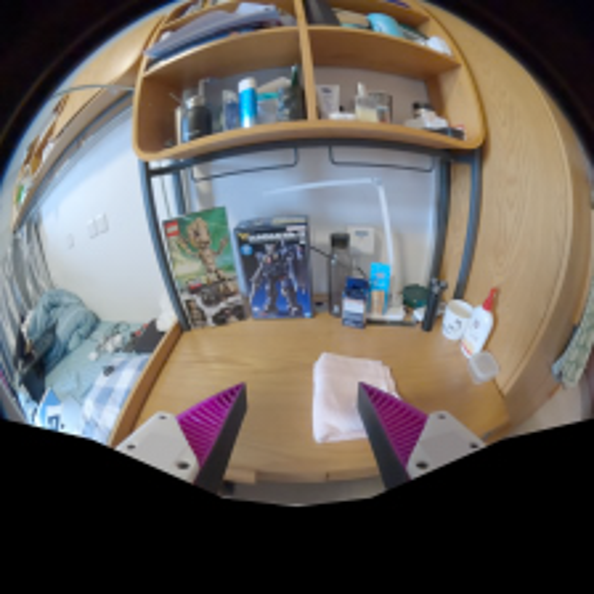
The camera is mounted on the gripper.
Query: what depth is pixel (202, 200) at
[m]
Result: Somewhere near 0.719 m.
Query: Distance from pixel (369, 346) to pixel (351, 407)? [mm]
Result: Approximately 236 mm.
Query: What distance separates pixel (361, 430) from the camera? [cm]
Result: Pixel (361, 430) sits about 37.9 cm away.
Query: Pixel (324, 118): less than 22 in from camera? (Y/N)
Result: Y
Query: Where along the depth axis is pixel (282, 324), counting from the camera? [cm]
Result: 71.7 cm from the camera.
